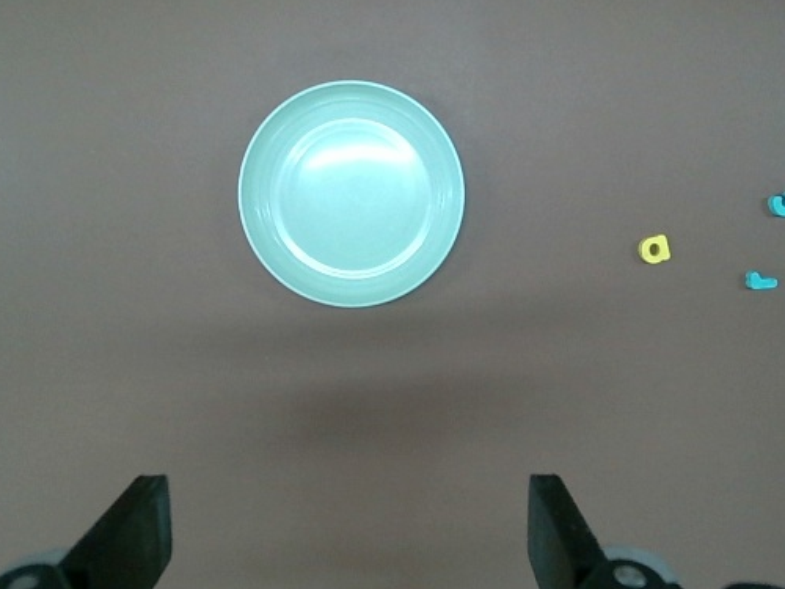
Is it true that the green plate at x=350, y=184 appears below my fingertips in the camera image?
No.
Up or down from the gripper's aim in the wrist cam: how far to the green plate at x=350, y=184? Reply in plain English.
I'd say 94 mm up.
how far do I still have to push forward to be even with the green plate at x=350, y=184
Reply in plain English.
Approximately 396 mm.
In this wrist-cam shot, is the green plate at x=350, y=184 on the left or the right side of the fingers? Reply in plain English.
Left, I think.
